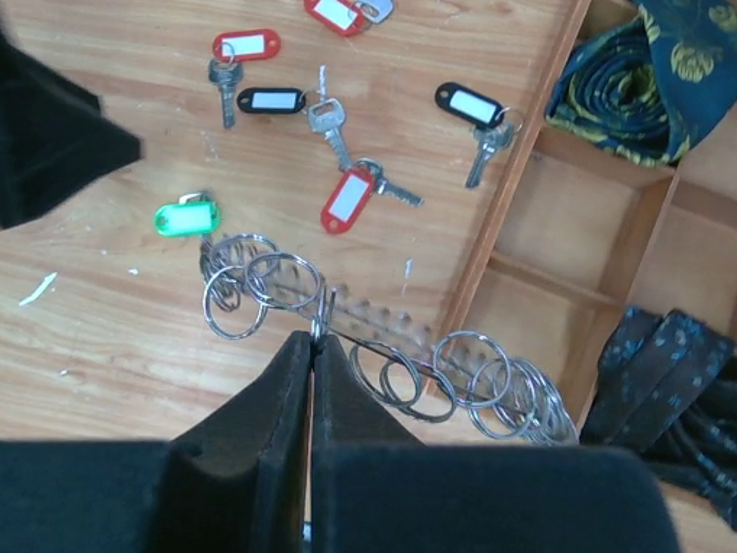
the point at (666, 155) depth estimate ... 0.303 m.
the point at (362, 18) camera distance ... 0.389 m.
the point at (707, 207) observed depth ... 0.358 m.
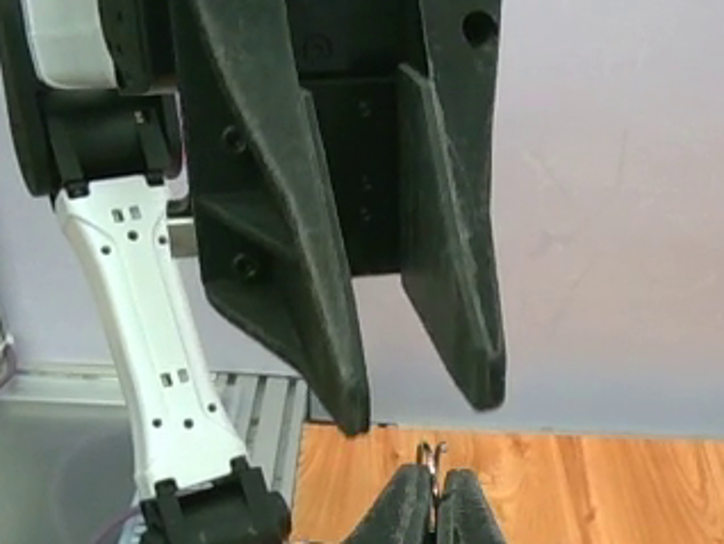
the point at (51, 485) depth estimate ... 0.758 m.
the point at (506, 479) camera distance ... 0.782 m.
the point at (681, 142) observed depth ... 0.764 m.
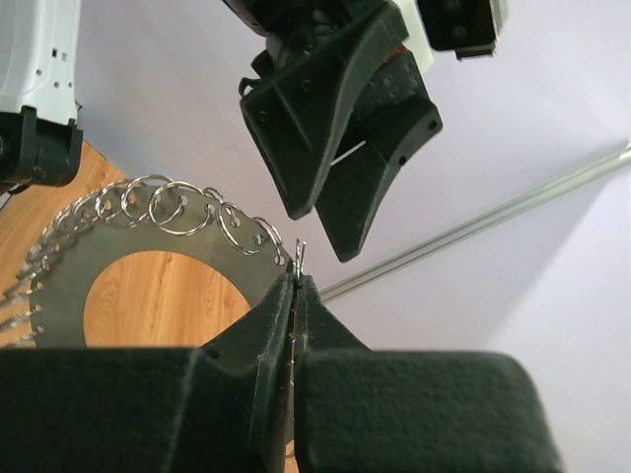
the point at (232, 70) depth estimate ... 0.672 m.
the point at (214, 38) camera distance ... 0.635 m.
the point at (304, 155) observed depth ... 0.195 m.
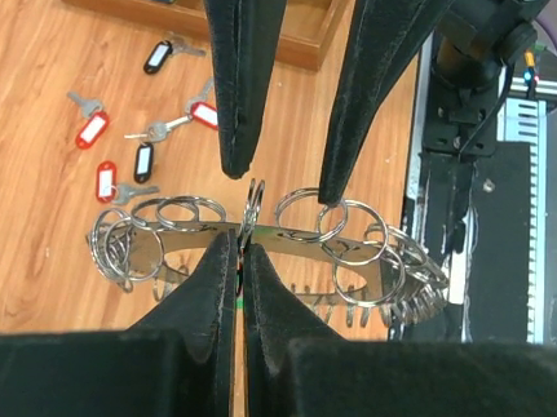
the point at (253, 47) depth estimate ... 0.110 m.
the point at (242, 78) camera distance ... 0.112 m.
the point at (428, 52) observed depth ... 0.562 m.
